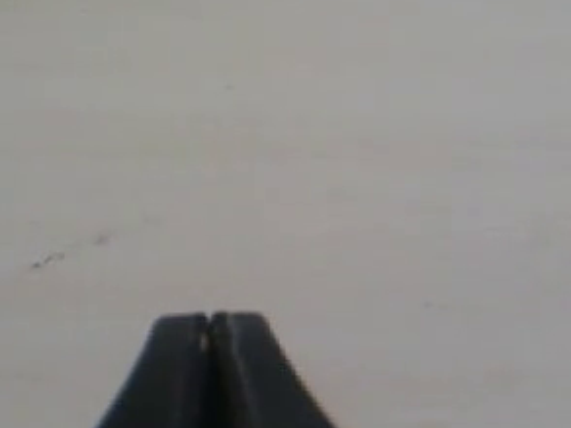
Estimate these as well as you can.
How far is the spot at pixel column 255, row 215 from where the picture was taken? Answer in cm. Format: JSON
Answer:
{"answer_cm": 40}
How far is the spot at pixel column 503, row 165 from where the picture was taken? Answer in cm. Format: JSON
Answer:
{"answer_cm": 45}
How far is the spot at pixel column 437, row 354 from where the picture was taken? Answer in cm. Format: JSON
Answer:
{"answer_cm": 36}
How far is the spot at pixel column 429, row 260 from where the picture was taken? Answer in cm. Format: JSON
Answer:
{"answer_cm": 40}
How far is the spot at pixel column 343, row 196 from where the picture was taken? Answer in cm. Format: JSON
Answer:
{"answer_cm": 42}
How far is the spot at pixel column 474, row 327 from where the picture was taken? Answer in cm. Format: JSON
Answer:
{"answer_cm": 37}
